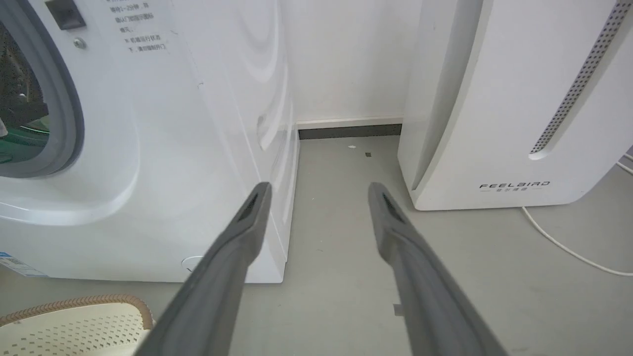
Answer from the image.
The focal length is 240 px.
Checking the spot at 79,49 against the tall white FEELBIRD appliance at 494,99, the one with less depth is the spot at 79,49.
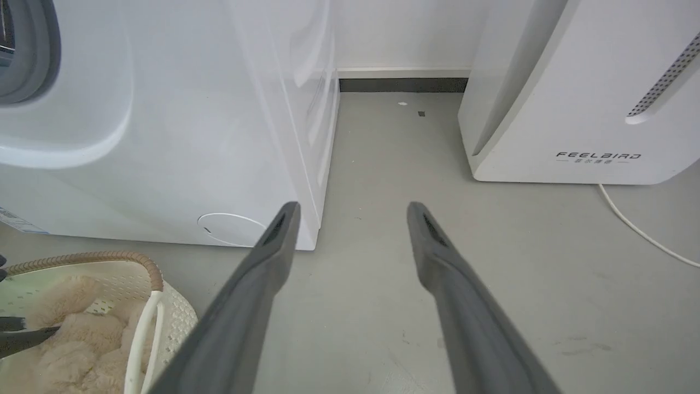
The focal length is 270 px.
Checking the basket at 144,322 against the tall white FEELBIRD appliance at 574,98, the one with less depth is the basket.
